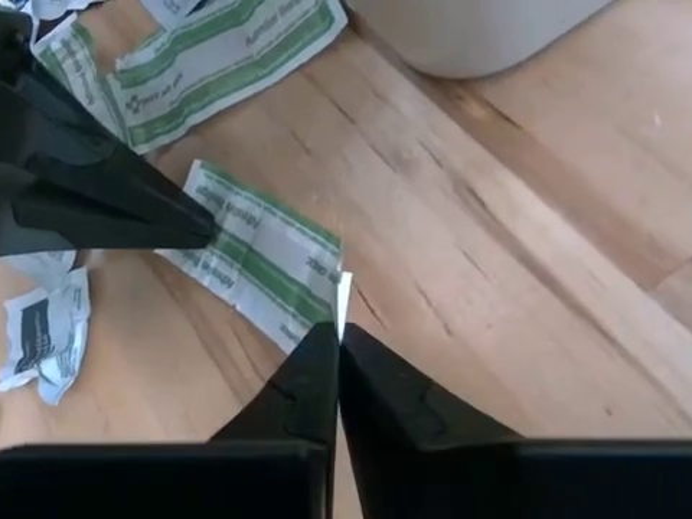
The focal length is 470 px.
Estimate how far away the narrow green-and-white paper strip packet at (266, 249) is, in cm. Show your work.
Physical size ≈ 3.3 cm
Edge pixels: (233, 306), (290, 209)
Size in pixels = √((290 - 233)² + (306 - 209)²) = 113 px
Depth = focal length · physical size / size in pixels = 470 · 3.3 / 113 = 13.7 cm
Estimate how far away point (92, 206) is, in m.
0.130
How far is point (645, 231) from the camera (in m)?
0.092
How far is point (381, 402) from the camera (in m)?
0.068
